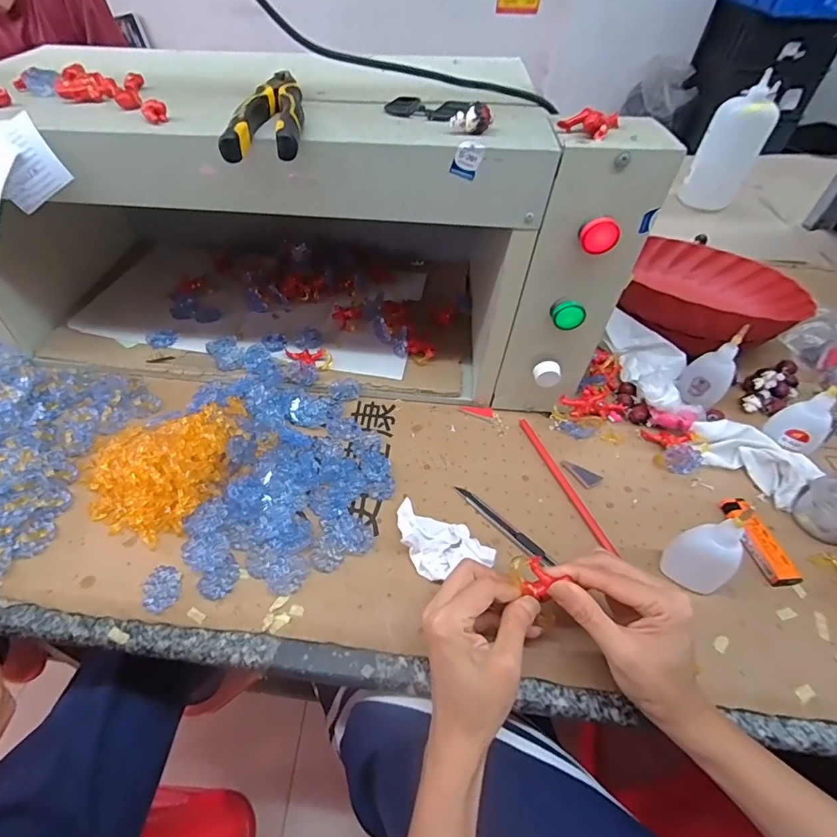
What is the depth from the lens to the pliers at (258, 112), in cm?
35.6
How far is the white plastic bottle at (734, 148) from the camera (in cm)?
85.1
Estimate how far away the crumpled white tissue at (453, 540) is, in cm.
40.6
